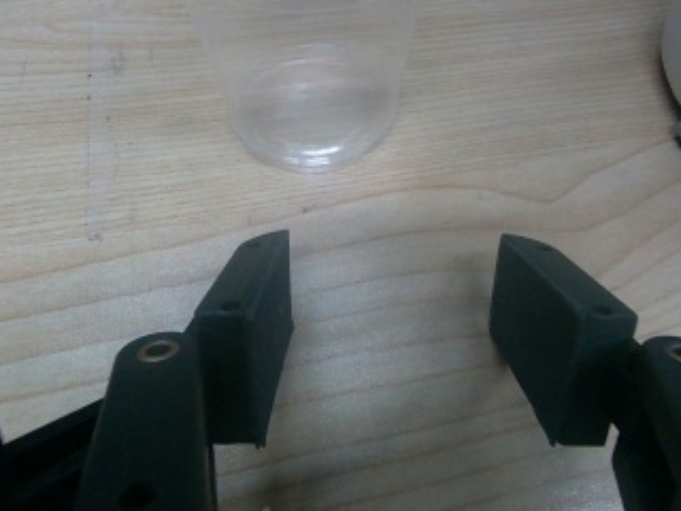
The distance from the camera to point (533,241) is 0.090 m.
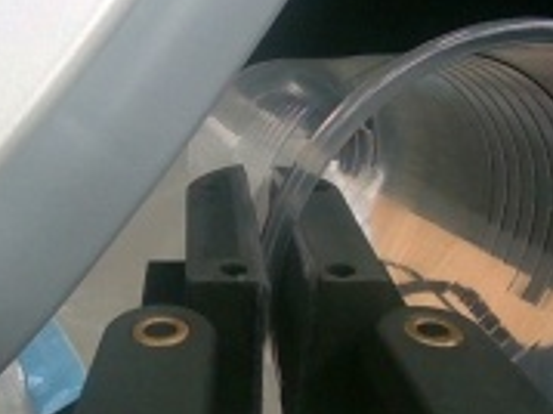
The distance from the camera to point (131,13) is 0.077 m.
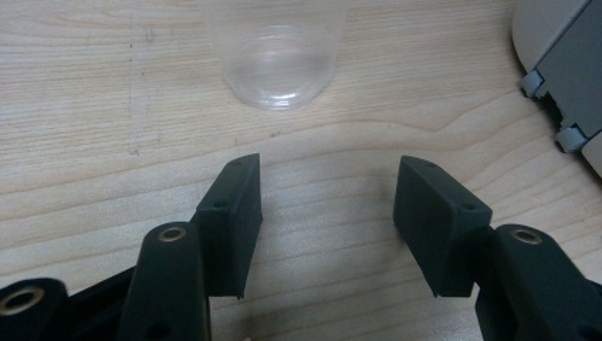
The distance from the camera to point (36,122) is 0.127 m.
